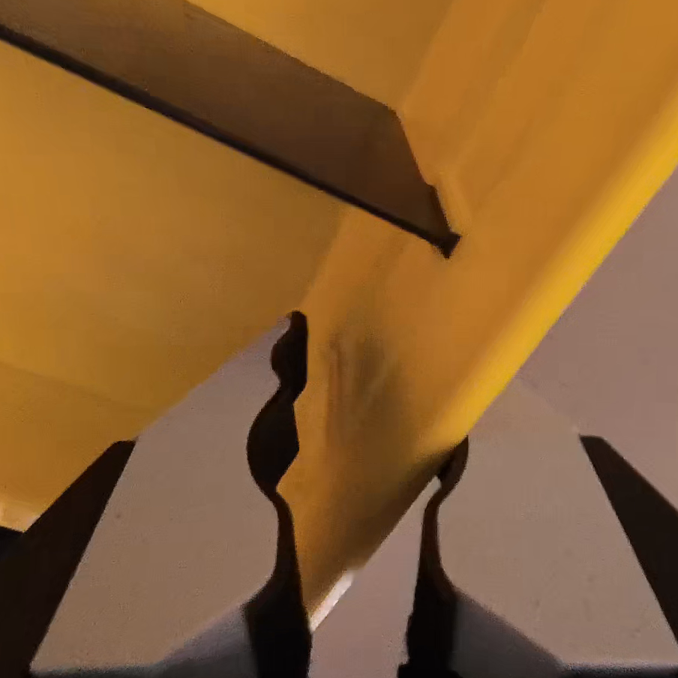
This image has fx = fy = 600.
depth to the spot at <661, 192> - 17 centimetres.
less depth (the spot at <314, 313> vs the spot at <385, 550>) - The spot at <314, 313>.
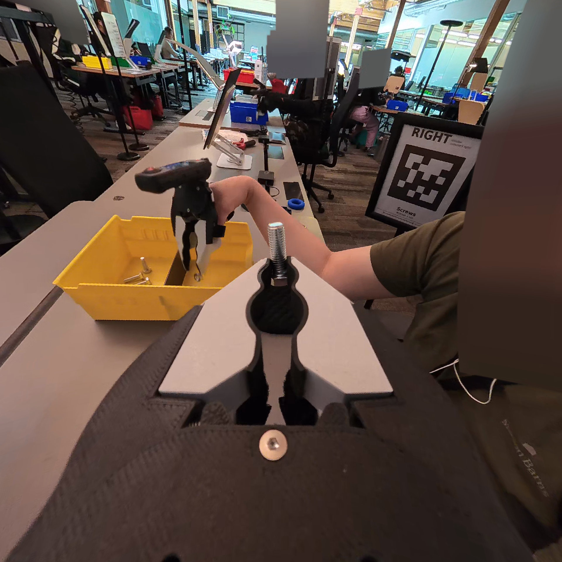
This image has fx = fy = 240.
depth to the spot at <350, 293> - 45 centimetres.
less depth (the spot at <345, 460> vs the spot at <152, 102>) - The spot at <345, 460>.
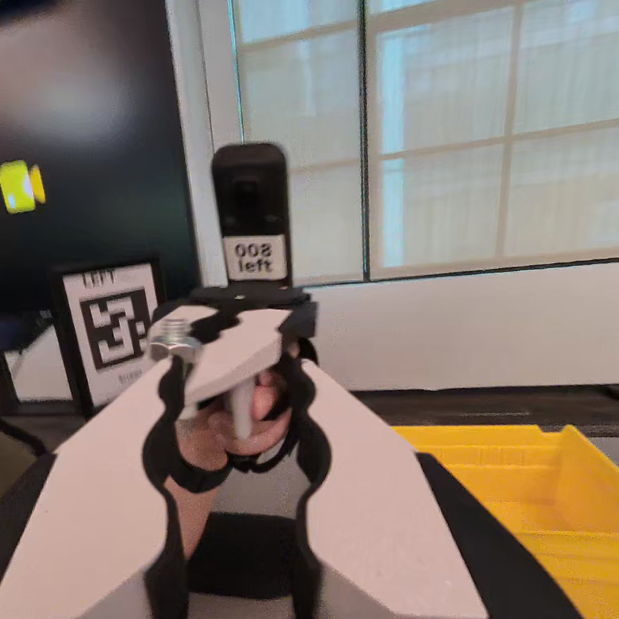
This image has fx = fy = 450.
depth to the spot at <282, 42> - 290 centimetres.
less depth (the spot at <342, 27> vs the spot at <438, 529>) - The spot at <438, 529>.
